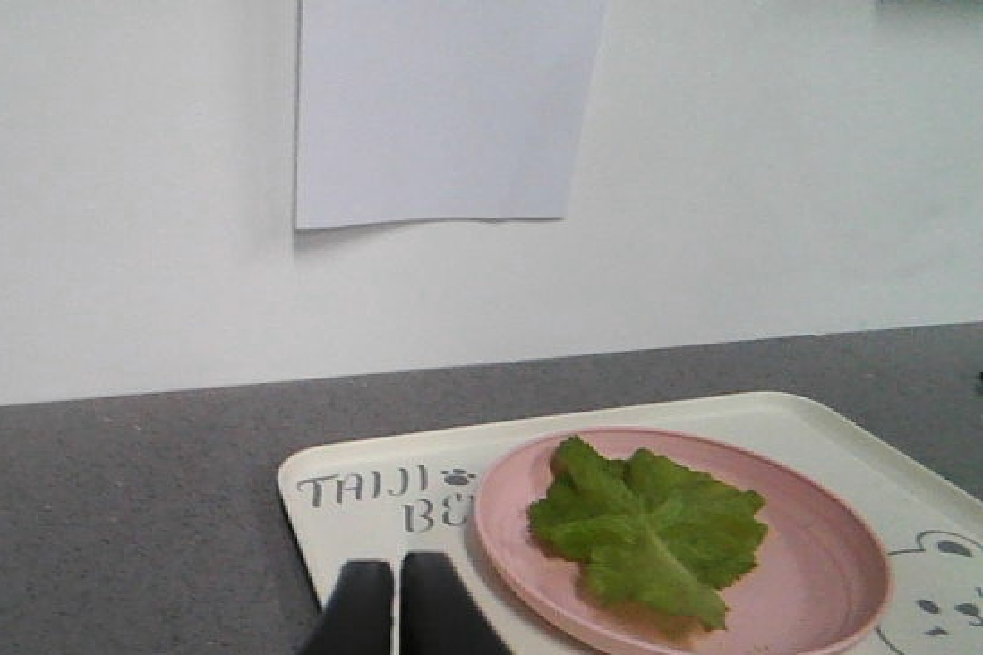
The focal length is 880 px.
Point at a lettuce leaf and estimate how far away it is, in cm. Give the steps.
Position in the image: (663, 535)
Edge pixels: (546, 495), (744, 573)
Size in pixels = √((744 - 546)² + (573 - 495)²) = 213 px
Physical size ≈ 10.8 cm
Distance = focal length · physical size / size in pixels = 880 · 10.8 / 213 = 44.6 cm
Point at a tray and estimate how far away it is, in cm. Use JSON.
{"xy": [393, 496], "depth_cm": 50.9}
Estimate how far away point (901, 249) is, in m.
0.752
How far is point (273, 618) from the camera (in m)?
0.418
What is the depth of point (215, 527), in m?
0.484
